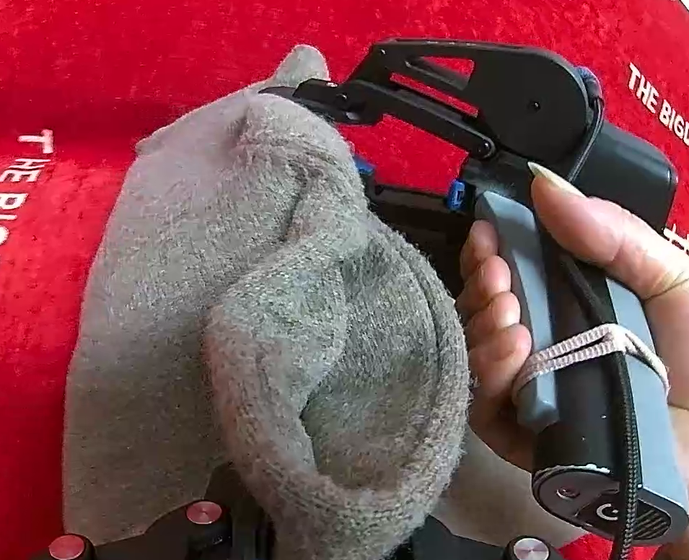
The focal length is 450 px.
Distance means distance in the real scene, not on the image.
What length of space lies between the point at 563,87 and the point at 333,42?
24.3cm

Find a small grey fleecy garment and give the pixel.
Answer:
(240, 282)

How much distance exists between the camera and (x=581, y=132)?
141mm

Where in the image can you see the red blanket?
(9, 37)

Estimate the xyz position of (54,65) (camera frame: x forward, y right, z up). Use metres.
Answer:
(0.261, -0.216, 0.172)

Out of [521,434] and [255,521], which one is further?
[521,434]

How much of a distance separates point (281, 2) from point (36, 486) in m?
0.351

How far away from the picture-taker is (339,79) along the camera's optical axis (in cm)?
34.0

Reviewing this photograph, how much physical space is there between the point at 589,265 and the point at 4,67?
0.394 m

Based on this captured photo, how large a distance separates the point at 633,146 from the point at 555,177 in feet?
0.133

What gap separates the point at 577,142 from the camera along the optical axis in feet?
0.468

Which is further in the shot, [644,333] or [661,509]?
[644,333]

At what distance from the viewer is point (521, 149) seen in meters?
0.159

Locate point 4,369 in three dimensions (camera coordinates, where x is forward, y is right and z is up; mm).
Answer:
(152, -149, -37)

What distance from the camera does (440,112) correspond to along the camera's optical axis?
171mm

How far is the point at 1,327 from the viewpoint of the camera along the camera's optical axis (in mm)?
167

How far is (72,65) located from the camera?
0.266 metres

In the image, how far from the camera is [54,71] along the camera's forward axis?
0.264 meters

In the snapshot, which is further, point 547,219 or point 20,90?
point 20,90
